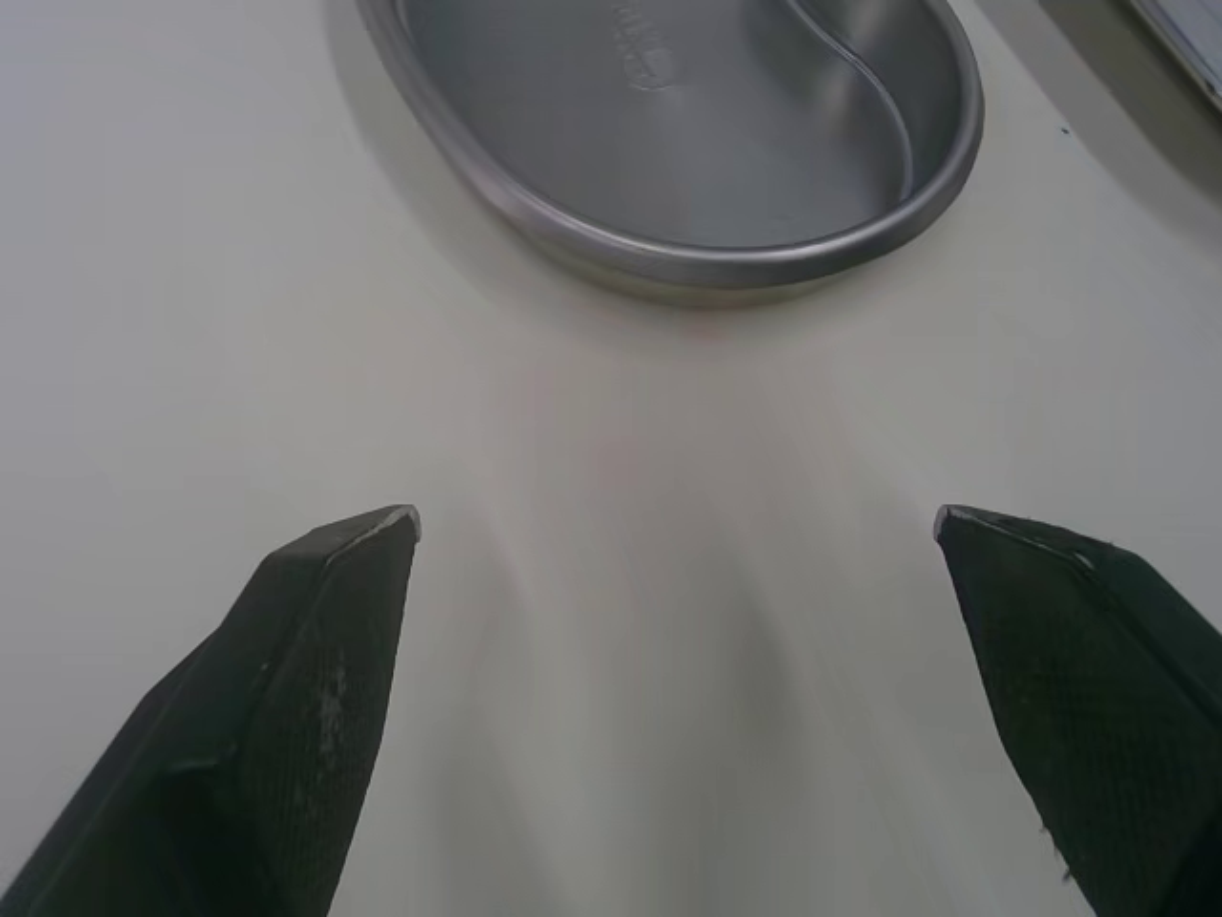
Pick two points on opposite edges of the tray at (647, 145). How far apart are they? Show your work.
Physical size ~ 10.4 cm
Edge pixels: (440, 145), (978, 145)
Apparent size = 978 - 440 = 538 px
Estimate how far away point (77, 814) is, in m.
0.05
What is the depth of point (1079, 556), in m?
0.07
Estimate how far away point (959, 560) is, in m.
0.10
